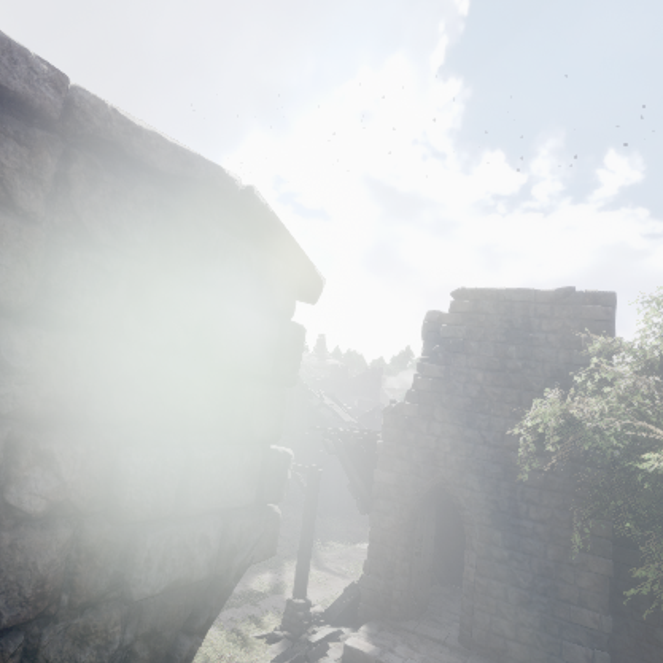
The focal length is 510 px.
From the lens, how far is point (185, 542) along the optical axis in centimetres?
289

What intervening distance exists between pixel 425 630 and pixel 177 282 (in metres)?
15.3

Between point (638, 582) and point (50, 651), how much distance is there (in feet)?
51.7

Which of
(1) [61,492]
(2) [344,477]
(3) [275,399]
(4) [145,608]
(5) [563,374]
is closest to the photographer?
(1) [61,492]

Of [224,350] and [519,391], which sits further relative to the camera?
[519,391]

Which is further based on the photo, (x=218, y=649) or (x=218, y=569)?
(x=218, y=649)

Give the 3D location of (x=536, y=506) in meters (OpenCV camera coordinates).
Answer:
(5.25, 4.47, 14.52)

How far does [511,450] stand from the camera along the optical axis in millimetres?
14960

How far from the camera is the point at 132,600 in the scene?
2.58 metres

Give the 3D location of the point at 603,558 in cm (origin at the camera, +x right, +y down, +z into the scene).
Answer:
(648, 541, 1380)

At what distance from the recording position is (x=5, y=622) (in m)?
2.07

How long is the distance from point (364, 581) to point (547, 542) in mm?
5140

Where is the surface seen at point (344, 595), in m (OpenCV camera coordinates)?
(0.27, 7.86, 16.33)

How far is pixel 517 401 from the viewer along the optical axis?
49.5ft

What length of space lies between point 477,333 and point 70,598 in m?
14.6

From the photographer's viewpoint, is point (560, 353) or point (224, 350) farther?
point (560, 353)

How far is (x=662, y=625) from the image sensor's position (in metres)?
14.1

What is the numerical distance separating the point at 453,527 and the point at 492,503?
6.14 meters

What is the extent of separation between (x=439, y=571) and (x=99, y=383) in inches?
715

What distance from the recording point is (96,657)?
248cm

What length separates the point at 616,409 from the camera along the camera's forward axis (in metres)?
9.26

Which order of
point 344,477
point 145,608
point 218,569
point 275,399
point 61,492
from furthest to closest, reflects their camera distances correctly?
point 344,477
point 275,399
point 218,569
point 145,608
point 61,492

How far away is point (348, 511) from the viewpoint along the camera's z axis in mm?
38822
